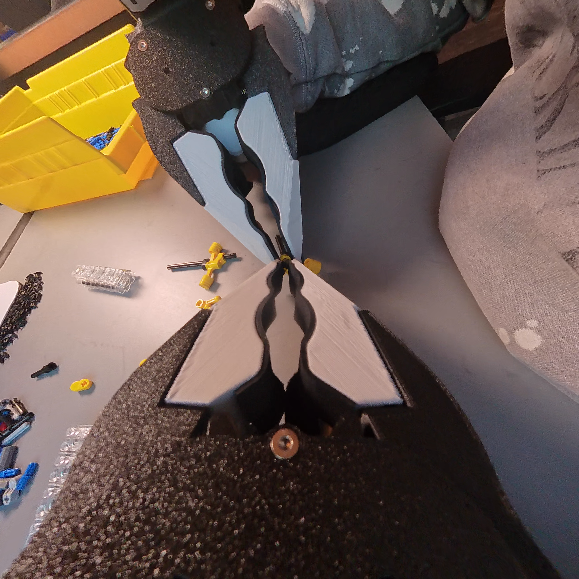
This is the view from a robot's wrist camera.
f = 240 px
What's the depth of the black pin @ [43, 369] in this frame? Reply in plain English. Close to 21.9 centimeters.
Estimate depth: the spot at pixel [532, 198]. Reply in plain English. The spot at pixel [532, 198] sits about 10.6 centimeters away.
distance the black pin @ [43, 369] and the spot at pixel [118, 4]
Reply in plain English. Somewhere around 57.4 centimeters.
what depth is the spot at pixel [6, 526] at
Reply in plain English. The camera is 16.8 centimeters from the spot at pixel [6, 526].
Along the viewing direction, how far away is the spot at pixel [262, 372]? Reply in plain English. Around 7.2 centimeters.
Need depth of the spot at pixel [30, 212] from the camera. Reply in plain English. The spot at pixel [30, 212] sits about 41.4 centimeters away.
The spot at pixel [388, 198]: less than 9.5 centimeters from camera? Yes or no? No.
